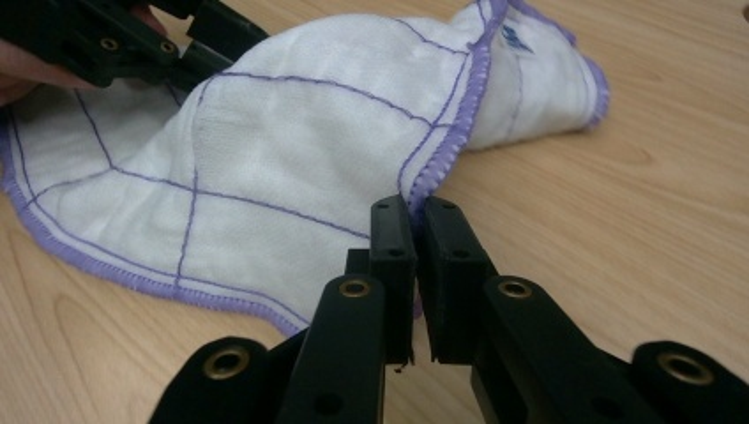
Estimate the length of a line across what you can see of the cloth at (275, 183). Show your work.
True size ≈ 27.1 cm
Edge pixels: (40, 242), (605, 102)
Size in the image = √((605 − 40)² + (242 − 102)²) = 582 px
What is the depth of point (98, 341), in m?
0.147
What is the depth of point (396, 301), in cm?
7.7
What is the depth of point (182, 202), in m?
0.162
